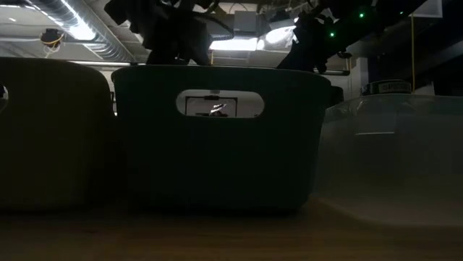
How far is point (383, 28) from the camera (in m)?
0.438
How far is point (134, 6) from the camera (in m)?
0.339
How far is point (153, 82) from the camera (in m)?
0.370
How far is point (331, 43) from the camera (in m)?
0.475
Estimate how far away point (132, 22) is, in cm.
34.5
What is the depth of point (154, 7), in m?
0.329
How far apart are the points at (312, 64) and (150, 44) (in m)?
0.372
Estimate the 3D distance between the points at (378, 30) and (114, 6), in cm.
46.4
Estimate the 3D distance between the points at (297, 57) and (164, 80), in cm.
28.0
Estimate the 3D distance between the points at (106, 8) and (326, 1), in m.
0.422
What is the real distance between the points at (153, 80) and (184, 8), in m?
0.118
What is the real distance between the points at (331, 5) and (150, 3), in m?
0.364
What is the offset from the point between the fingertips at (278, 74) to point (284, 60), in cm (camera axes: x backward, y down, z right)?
4.1, -2.0, 0.4
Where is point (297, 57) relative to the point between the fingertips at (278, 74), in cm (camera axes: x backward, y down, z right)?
5.5, -2.2, 2.9
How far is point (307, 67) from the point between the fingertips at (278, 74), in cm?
6.8
